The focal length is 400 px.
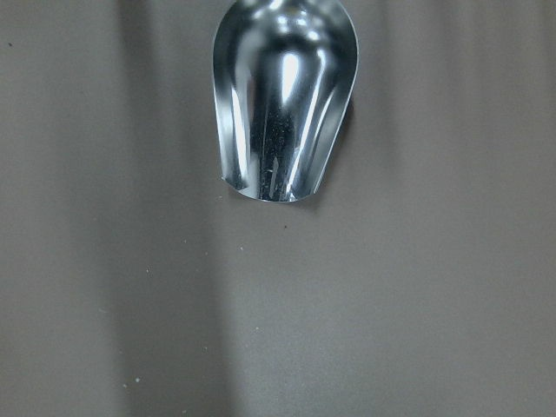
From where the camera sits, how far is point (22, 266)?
0.310 metres

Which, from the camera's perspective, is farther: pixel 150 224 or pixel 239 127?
pixel 150 224

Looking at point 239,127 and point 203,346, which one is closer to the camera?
point 239,127

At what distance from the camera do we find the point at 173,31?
0.990ft

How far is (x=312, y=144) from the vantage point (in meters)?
0.281

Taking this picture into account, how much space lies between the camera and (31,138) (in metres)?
0.306

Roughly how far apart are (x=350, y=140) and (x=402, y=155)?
0.136 ft

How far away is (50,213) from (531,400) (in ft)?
1.320

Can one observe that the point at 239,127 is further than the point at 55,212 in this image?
No

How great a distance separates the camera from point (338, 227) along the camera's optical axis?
12.15 inches

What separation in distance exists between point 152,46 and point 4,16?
0.114 meters

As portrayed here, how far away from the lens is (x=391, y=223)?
1.012 feet

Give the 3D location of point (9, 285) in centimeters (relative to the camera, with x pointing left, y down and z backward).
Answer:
(20.9, 6.1, -31.1)

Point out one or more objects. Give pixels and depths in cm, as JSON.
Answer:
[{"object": "metal scoop", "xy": [282, 95], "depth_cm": 27.8}]

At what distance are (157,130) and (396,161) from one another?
183 millimetres

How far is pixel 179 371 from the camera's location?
1.031ft

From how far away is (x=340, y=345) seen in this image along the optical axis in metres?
0.313

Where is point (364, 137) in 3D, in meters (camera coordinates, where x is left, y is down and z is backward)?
(-0.065, -0.053, -0.305)
